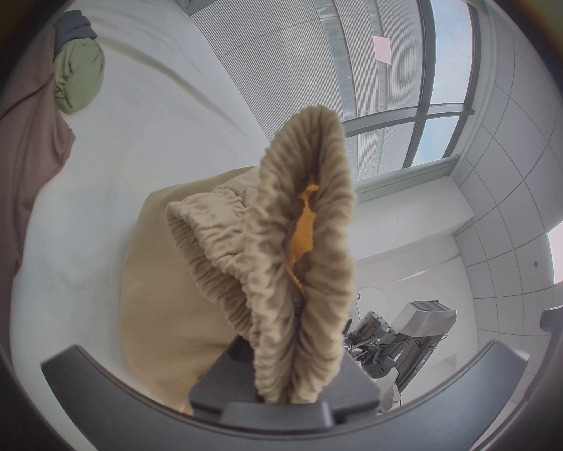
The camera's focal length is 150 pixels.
Is pixel x=412, y=261 nearer to the camera than pixel x=156, y=180, or the other way round?
Answer:
It's pixel x=156, y=180.
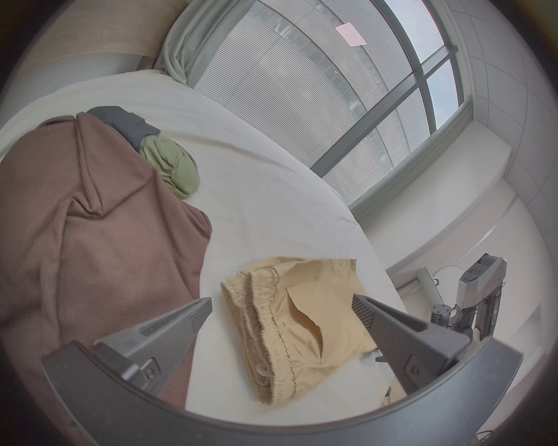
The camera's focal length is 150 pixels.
Is pixel x=269, y=361 nearer to the camera than pixel x=339, y=190, or the other way round?
Answer:
It's pixel x=269, y=361.
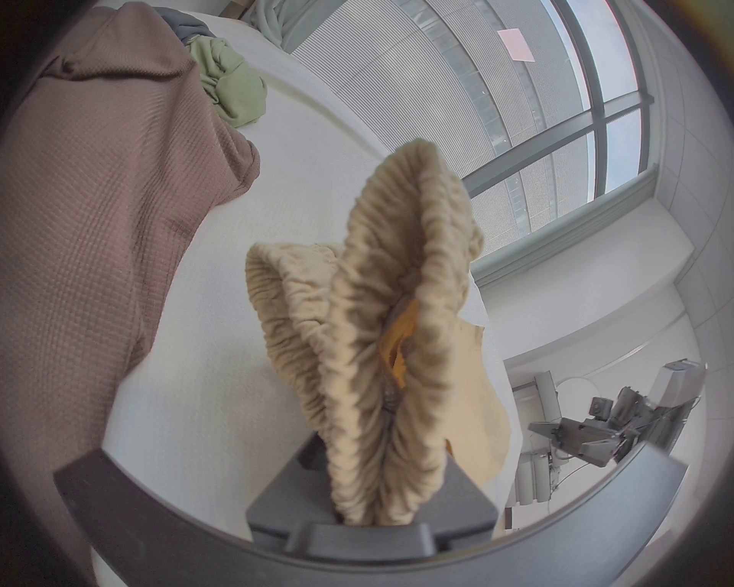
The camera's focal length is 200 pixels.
Is pixel x=340, y=140 nearer to the camera than pixel x=520, y=197, or the other way round?
Answer:
It's pixel x=340, y=140.
